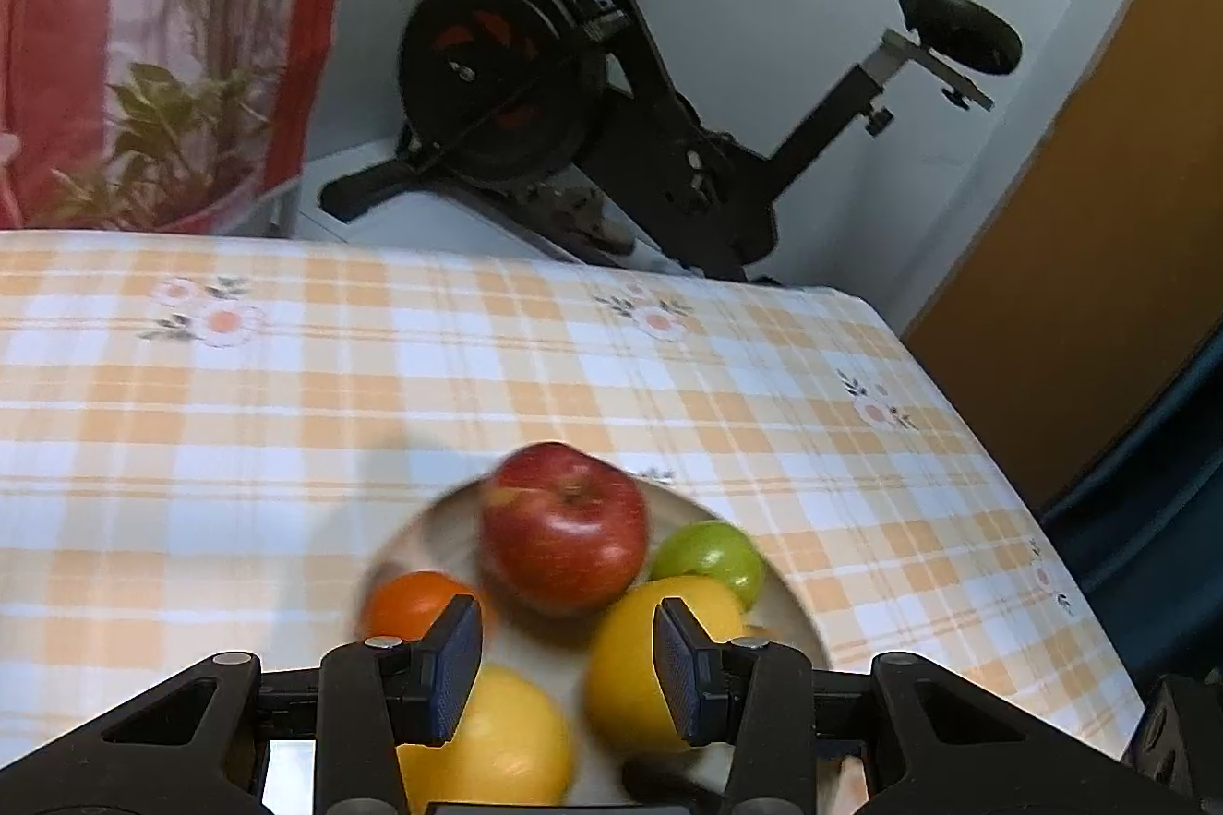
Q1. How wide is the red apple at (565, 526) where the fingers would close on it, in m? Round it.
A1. 0.06 metres

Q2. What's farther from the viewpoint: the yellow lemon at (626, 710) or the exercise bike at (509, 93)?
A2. the exercise bike

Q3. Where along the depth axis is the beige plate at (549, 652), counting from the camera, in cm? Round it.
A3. 26 centimetres

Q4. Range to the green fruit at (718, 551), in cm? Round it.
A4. 26 centimetres

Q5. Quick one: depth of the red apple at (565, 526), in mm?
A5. 232 millimetres

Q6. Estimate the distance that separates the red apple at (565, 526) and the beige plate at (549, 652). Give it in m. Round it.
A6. 0.06 metres

